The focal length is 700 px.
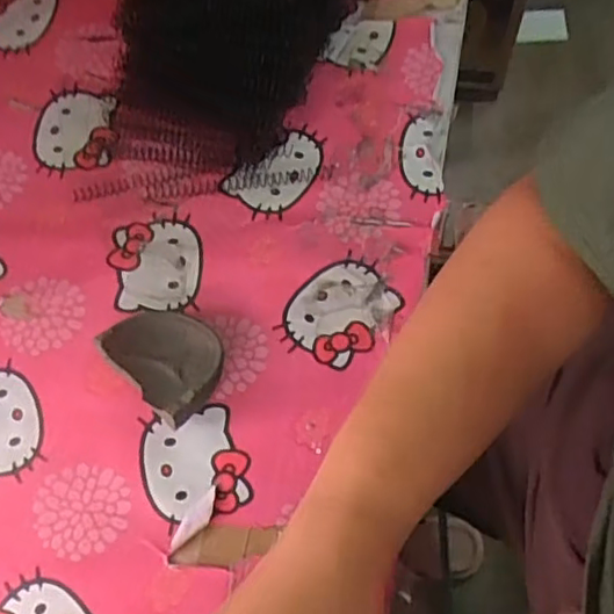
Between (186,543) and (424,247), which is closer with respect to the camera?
(186,543)

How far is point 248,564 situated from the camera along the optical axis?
0.476 metres

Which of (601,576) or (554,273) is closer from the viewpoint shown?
(554,273)

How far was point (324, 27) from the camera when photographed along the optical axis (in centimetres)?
60.8

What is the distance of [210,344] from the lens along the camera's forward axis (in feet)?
1.680

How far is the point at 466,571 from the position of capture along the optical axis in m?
1.117

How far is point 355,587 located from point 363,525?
23mm

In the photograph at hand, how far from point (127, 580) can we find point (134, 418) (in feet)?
0.358

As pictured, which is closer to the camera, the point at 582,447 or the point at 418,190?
the point at 582,447

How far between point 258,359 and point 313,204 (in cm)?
13.3

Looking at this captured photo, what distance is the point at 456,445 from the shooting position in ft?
0.995

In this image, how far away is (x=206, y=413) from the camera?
519 mm

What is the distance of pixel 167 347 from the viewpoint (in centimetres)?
52.1

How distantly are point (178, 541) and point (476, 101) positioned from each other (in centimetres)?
111.8

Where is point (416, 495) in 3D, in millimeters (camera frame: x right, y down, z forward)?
(45, 78, 291)

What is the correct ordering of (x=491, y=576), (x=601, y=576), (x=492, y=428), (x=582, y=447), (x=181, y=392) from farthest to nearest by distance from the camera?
(x=491, y=576) > (x=181, y=392) > (x=582, y=447) > (x=601, y=576) > (x=492, y=428)

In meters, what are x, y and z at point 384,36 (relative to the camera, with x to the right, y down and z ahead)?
(0.069, -0.242, 0.616)

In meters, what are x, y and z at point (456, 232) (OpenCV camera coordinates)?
(0.283, -0.141, 1.310)

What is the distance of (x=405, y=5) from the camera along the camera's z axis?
619 mm

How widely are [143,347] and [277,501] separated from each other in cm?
14.8

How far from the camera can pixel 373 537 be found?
27.4cm

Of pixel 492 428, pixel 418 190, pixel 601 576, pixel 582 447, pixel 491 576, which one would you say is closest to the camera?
pixel 492 428

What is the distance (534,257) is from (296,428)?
0.788 feet
